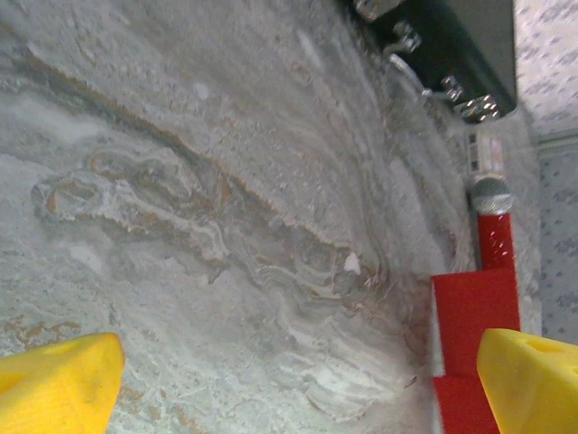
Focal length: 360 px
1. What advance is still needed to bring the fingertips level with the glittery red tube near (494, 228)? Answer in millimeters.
340 mm
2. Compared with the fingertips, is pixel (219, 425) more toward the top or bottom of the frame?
bottom
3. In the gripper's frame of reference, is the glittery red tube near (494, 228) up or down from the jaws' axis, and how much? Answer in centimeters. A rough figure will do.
down by 14 cm
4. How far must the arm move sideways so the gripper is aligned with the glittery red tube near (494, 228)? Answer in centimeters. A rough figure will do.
right by 26 cm
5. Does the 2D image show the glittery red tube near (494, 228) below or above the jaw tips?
above
